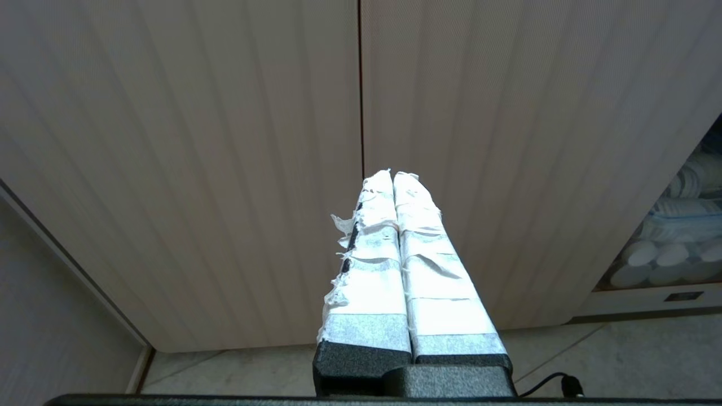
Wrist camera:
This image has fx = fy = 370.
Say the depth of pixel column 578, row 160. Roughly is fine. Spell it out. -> forty-six centimetres
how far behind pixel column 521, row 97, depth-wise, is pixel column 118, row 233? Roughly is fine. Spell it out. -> eleven centimetres
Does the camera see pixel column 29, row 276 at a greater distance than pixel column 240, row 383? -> no
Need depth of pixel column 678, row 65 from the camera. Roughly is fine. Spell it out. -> thirty-eight centimetres
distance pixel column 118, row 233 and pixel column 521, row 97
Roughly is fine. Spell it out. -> fifty-four centimetres
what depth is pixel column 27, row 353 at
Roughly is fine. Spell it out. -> fifty-five centimetres
